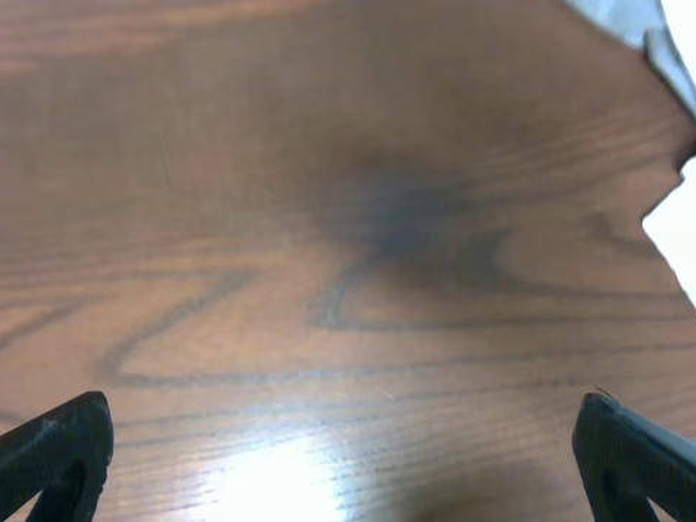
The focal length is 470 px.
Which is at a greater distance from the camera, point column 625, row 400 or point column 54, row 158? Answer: point column 54, row 158
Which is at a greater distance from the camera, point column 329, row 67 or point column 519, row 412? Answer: point column 329, row 67
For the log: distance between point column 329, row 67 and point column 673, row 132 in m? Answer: 0.220
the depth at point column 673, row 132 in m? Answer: 0.289
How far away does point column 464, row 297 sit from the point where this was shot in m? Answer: 0.278
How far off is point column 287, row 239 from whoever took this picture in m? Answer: 0.293
